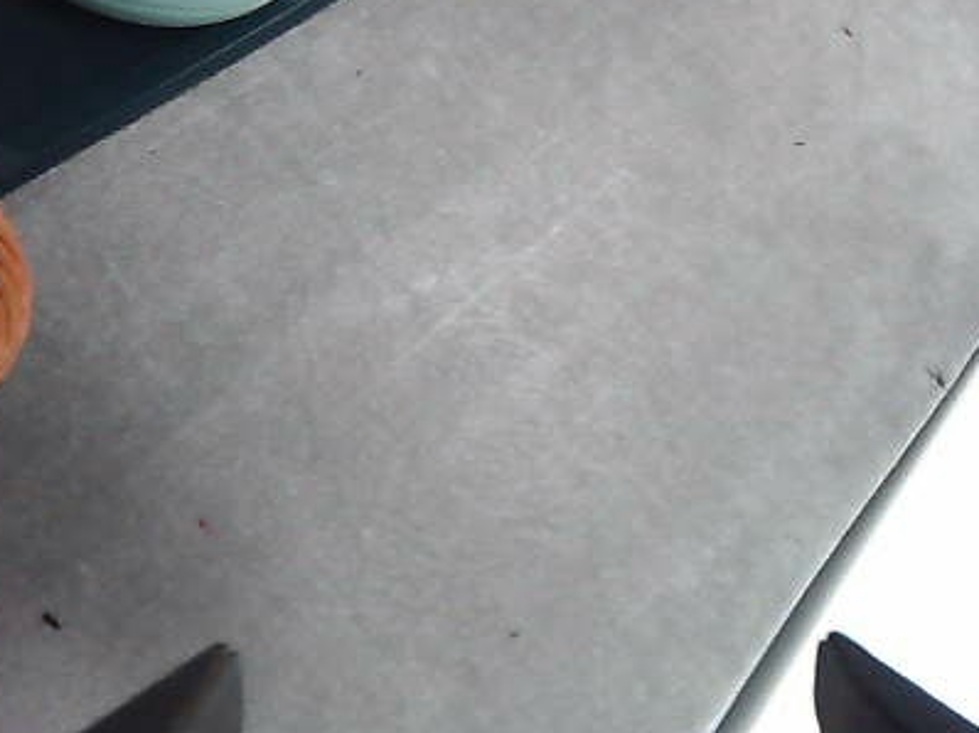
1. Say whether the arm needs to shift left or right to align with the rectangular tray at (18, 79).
Left.
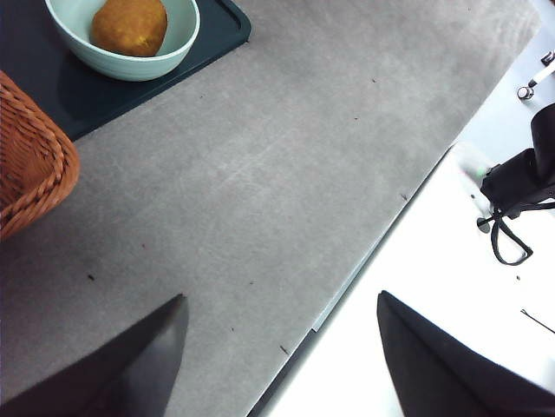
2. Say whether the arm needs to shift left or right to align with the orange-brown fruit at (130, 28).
Left.
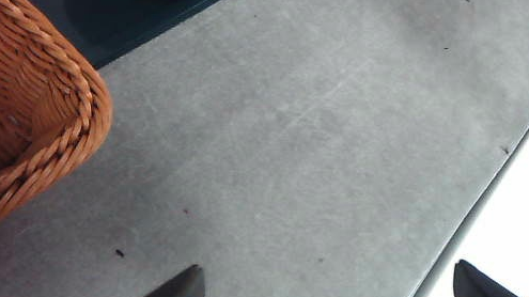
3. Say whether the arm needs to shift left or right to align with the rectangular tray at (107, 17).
Left.
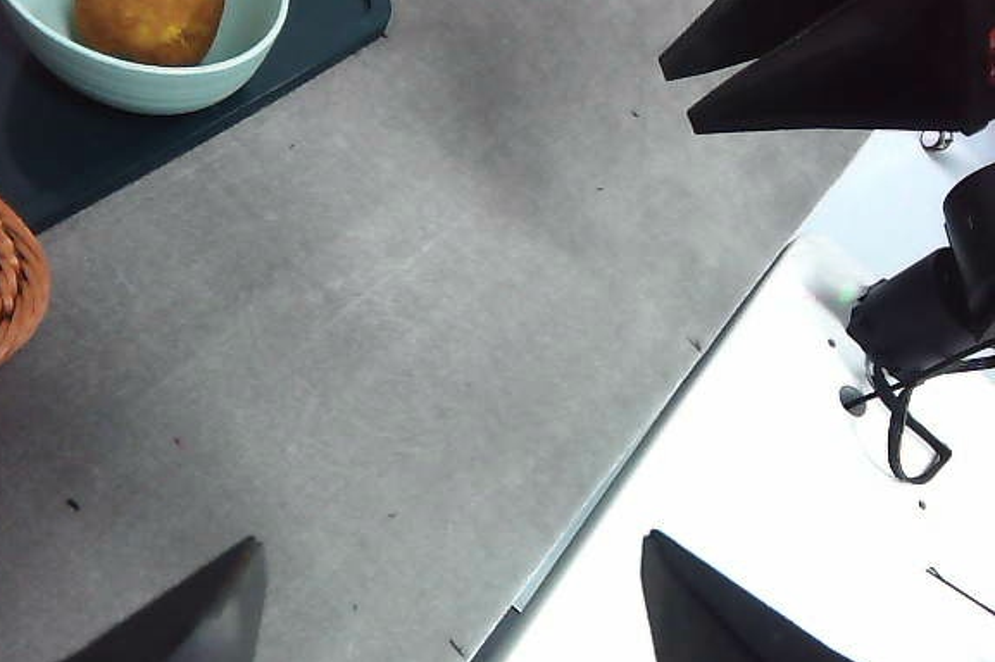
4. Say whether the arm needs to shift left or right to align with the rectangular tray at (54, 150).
Left.
